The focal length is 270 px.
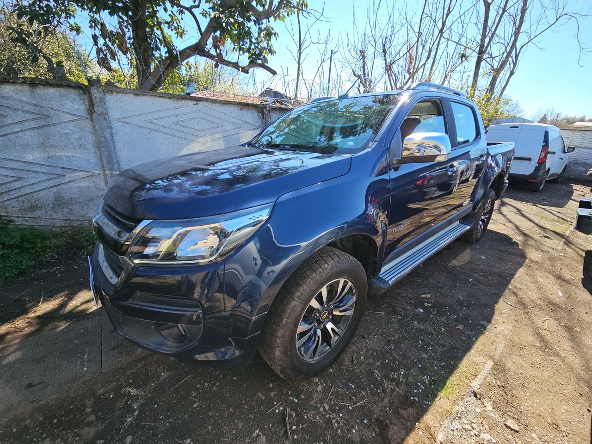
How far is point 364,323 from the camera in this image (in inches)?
92.2

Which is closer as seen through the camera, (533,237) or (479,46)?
(533,237)

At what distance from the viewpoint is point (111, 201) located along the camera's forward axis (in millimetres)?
1585

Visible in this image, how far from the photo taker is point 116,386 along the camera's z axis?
5.79 feet

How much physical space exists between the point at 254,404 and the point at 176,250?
111 centimetres

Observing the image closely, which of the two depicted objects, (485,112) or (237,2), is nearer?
(237,2)

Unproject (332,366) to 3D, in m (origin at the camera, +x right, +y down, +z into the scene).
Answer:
(0.26, 1.04, 1.94)

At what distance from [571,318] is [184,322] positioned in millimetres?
3385

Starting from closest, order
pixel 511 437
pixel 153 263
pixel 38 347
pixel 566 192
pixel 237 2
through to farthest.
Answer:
1. pixel 153 263
2. pixel 511 437
3. pixel 38 347
4. pixel 237 2
5. pixel 566 192

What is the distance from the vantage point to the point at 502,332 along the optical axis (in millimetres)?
2320

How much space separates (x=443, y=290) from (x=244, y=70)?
6.45 meters

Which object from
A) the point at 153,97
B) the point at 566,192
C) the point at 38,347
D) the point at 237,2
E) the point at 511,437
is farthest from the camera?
the point at 566,192

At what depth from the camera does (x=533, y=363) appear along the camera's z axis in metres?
2.03

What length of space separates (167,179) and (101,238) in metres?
0.50

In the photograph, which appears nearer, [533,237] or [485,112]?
[533,237]

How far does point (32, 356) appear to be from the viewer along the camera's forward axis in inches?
78.1

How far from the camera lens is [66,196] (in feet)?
11.8

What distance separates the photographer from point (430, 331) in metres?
2.28

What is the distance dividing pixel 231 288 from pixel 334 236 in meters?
0.64

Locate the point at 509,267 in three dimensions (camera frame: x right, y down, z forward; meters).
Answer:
(2.71, 0.58, 3.42)

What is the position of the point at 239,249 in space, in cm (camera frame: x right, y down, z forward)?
(-26, 13, 126)

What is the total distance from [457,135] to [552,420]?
2495mm

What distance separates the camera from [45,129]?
333cm
